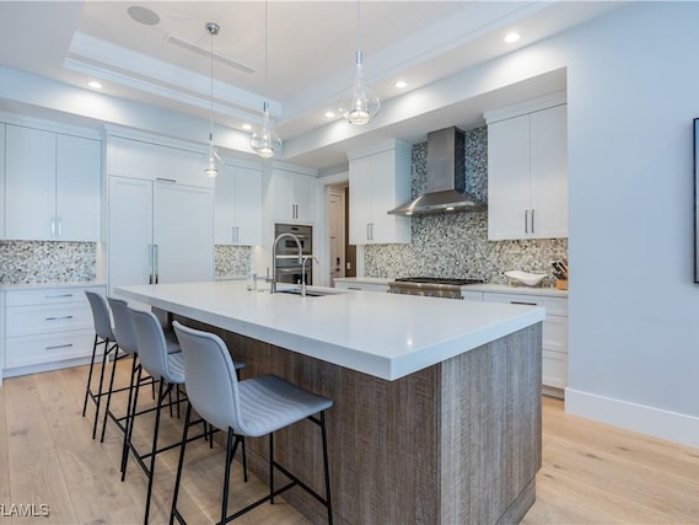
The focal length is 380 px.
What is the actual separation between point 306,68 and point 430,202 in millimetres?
1855

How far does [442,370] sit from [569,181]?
230 cm

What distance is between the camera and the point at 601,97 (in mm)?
2616

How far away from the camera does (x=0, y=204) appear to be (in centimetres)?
378

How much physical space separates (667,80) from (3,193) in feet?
18.4

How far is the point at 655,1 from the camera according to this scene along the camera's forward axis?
236 centimetres

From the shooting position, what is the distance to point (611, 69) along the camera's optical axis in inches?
101

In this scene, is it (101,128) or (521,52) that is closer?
(521,52)

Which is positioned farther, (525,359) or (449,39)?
(449,39)

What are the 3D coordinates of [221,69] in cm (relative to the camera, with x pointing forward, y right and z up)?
(384, -128, 194)

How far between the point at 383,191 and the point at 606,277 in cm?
268

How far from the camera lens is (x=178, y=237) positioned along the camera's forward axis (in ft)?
15.3

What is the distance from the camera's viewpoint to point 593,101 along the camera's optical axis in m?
2.65

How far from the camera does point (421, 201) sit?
163 inches

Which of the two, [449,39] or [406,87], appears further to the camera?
[406,87]

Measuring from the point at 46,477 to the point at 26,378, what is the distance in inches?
87.0

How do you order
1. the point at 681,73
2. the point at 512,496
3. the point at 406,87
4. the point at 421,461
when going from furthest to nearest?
1. the point at 406,87
2. the point at 681,73
3. the point at 512,496
4. the point at 421,461

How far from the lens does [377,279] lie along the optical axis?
470cm

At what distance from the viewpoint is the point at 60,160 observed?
4091mm

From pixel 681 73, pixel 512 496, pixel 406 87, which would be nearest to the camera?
pixel 512 496

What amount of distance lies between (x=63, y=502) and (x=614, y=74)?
160 inches

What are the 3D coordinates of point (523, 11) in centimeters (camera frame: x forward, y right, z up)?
(256, 119, 171)

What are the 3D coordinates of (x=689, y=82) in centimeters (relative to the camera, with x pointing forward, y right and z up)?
(226, 207, 109)
